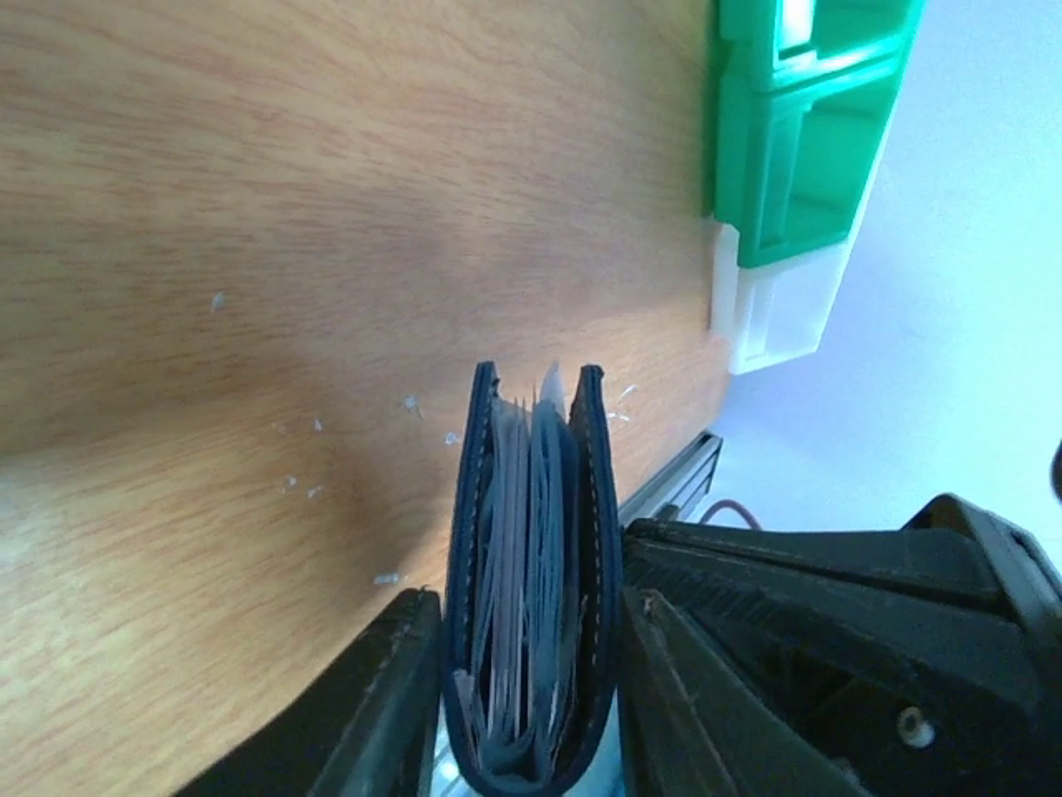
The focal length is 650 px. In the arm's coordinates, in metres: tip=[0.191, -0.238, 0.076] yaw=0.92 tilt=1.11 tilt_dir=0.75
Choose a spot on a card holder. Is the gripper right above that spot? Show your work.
Card holder: at (533, 576)
Going straight down, the gripper lands at: (507, 613)
Offset right in the picture ≈ 0.007 m
Offset up in the picture ≈ 0.000 m
Picture right, in the arm's axes = (cos(yaw), sin(yaw)) = (cos(0.92), sin(0.92)) = (0.606, 0.796)
Picture up, in the arm's axes = (-sin(yaw), cos(yaw)) = (-0.796, 0.606)
Move = offset right · picture right + offset up · picture up = 0.007 · (0.606, 0.796) + 0.000 · (-0.796, 0.606) = (0.004, 0.006) m
New position = tip + move = (0.191, -0.238) + (0.004, 0.006) = (0.195, -0.232) m
Distance to move = √(0.004² + 0.006²) = 0.007 m
Lined up (within 0.02 m)? 0.007 < 0.02, so yes
